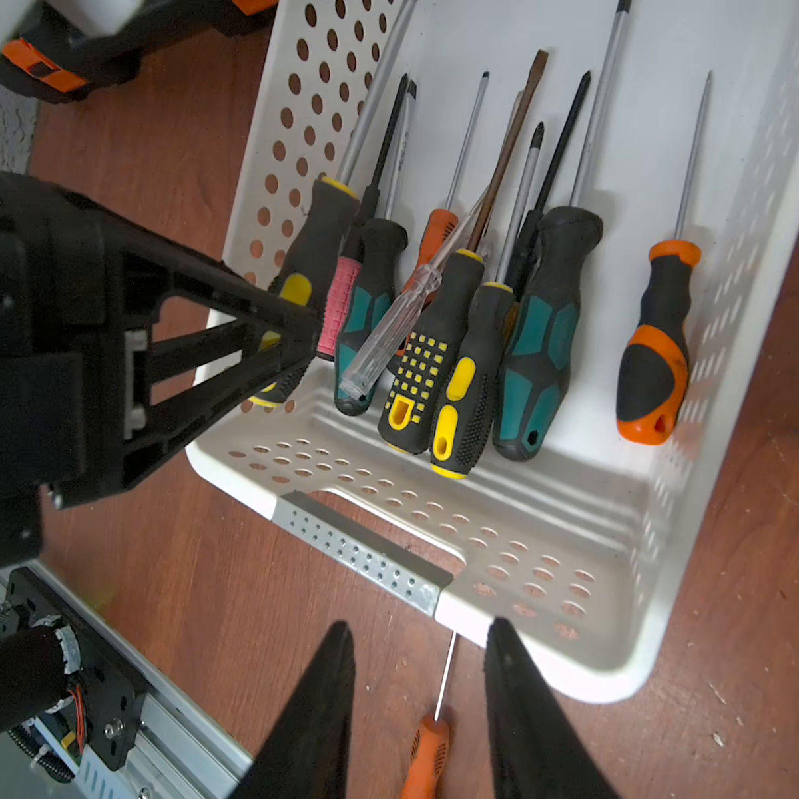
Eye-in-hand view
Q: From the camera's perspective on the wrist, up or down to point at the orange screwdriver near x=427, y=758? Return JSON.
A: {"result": "down"}
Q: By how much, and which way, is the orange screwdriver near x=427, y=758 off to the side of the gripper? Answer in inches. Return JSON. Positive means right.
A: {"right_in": 0.2}
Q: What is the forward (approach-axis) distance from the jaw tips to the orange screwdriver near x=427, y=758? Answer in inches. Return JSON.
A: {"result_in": 2.5}
